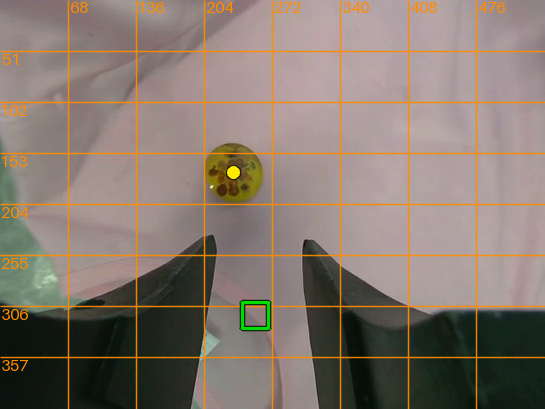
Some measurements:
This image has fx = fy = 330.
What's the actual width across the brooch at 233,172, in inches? 1.6 inches
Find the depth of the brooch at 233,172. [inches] 9.3 inches
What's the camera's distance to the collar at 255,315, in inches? 9.9 inches
